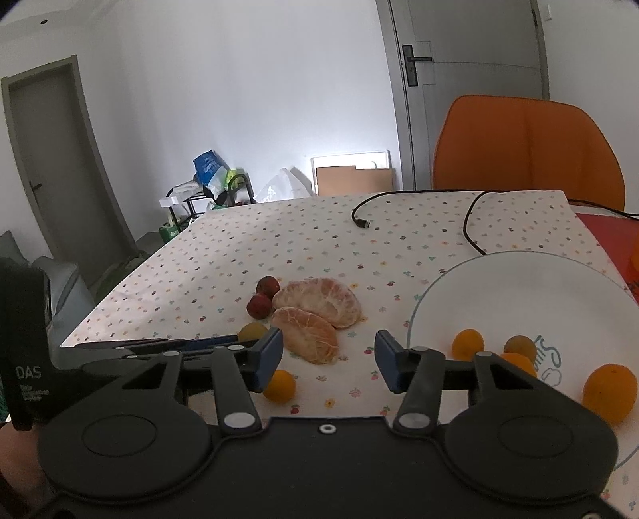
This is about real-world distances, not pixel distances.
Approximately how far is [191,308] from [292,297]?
0.129 meters

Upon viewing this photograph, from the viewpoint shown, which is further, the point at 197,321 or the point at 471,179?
the point at 471,179

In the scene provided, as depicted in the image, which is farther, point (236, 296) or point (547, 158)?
point (547, 158)

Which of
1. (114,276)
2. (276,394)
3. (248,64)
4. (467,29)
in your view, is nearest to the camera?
(276,394)

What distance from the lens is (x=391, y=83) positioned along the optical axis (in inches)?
52.71

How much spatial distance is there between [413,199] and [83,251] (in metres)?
2.610

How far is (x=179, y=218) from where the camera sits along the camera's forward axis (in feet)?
6.799

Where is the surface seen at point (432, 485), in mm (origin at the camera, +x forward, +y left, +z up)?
(38, -18, -38)

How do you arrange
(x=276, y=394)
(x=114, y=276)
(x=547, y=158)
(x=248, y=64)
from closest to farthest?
(x=276, y=394) < (x=547, y=158) < (x=248, y=64) < (x=114, y=276)

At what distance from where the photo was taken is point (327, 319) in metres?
0.258

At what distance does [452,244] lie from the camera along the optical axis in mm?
330

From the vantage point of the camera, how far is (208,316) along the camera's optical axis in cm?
29.7

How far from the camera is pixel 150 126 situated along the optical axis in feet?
6.116

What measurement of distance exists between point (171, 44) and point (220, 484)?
7.797 feet

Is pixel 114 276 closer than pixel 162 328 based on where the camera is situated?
No

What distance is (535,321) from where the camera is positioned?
20.1 centimetres

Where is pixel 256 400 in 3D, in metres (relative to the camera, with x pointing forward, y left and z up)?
(0.204, 0.055, -0.104)

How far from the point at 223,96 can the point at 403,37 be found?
115.9 centimetres

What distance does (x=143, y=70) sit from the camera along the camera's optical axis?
1.588m

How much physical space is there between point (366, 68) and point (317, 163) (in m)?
0.635

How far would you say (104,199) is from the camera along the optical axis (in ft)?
6.638

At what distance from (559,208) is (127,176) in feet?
9.592

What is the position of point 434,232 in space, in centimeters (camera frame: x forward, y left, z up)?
(35.7, -13.3, 3.9)
